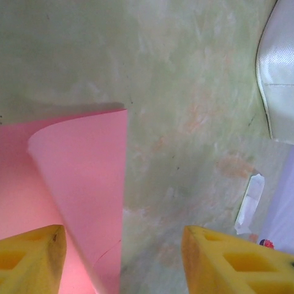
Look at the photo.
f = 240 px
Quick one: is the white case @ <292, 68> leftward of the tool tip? No
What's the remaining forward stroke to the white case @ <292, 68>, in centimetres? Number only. 20.9
